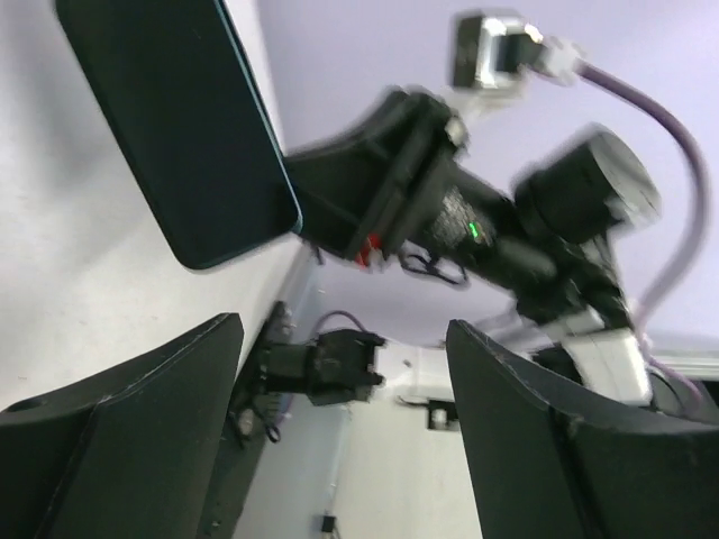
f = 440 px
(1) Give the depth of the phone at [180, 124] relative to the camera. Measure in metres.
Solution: 0.219 metres
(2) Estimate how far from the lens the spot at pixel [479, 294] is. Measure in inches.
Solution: 31.9 inches
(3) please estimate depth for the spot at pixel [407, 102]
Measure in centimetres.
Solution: 22.5 centimetres
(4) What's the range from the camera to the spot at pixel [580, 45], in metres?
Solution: 0.569 metres
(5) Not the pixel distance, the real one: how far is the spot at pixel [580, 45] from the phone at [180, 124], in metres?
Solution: 0.562 metres
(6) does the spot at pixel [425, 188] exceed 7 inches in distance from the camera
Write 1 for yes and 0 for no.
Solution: 1
